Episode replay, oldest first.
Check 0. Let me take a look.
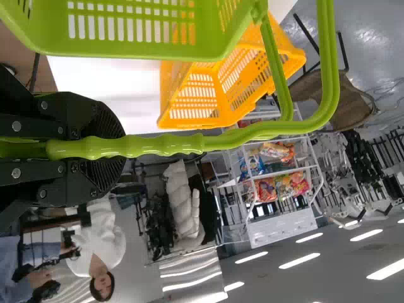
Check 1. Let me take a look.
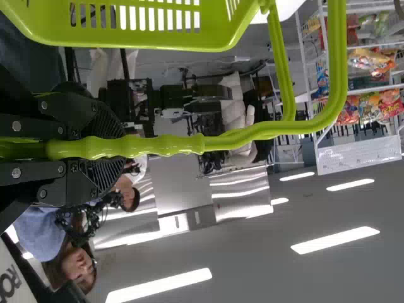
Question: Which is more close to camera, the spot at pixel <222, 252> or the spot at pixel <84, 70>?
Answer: The spot at pixel <84, 70>

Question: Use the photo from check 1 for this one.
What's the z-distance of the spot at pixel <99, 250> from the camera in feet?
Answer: 12.9 ft

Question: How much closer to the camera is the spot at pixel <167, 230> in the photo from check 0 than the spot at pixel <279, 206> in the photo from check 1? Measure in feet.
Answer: 5.5 ft

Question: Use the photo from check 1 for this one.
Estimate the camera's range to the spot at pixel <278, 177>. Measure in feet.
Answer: 27.4 ft

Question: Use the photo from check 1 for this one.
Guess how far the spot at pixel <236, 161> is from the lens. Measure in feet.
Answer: 12.0 ft

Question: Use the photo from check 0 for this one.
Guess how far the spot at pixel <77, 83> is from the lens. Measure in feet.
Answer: 2.4 ft

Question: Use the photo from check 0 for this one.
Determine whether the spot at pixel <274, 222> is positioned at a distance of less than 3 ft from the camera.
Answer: No

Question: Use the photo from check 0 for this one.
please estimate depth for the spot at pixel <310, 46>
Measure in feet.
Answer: 6.8 ft

